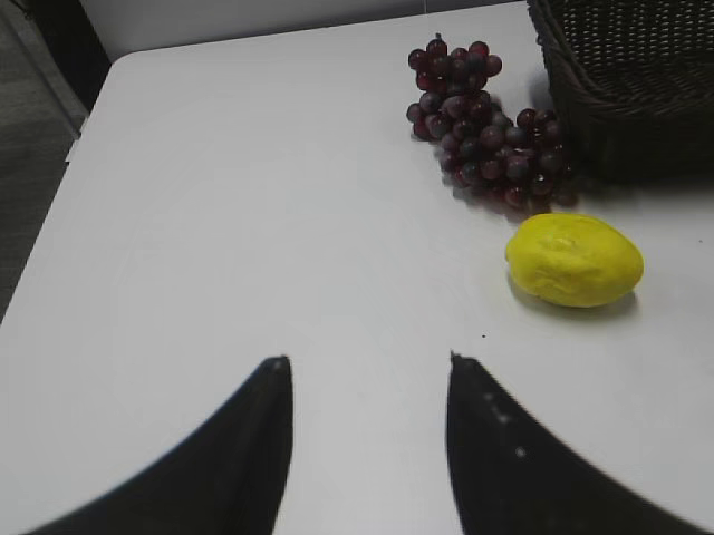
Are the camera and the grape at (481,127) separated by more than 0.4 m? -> Yes.
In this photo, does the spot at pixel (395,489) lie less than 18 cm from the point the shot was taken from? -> No.
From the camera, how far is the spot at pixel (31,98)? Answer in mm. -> 2063 mm.
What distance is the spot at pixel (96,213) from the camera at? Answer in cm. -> 50.7 cm.
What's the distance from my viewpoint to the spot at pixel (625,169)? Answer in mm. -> 450 mm.
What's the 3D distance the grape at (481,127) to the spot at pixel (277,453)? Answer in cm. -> 42.2 cm.
